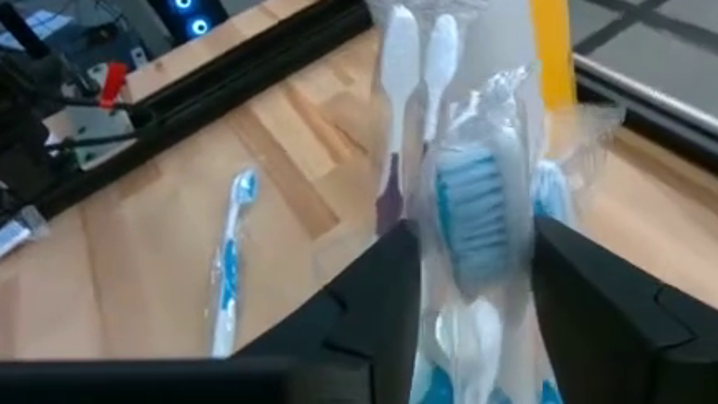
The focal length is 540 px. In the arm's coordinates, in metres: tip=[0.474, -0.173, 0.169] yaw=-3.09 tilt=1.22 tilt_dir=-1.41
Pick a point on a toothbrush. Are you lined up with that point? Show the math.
Toothbrush: at (244, 184)
Spot straight below the gripper: (486, 246)
Error right in the picture ≈ -0.204 m
Error up in the picture ≈ 0.219 m
Picture right, in the arm's axes = (cos(yaw), sin(yaw)) = (cos(-3.09), sin(-3.09)) = (-0.999, -0.052)
Picture up, in the arm's axes = (-sin(yaw), cos(yaw)) = (0.052, -0.999)
Move = error right * picture right + error up * picture up = -0.204 * (-0.999, -0.052) + 0.219 * (0.052, -0.999) = (0.215, -0.208) m
Goal = tip + move = (0.474, -0.173) + (0.215, -0.208) = (0.689, -0.381) m
Length of the move = sqrt(0.215^2 + (-0.208)^2) = 0.299 m
Lined up (within 0.02 m)? 0.299 >= 0.02, so no
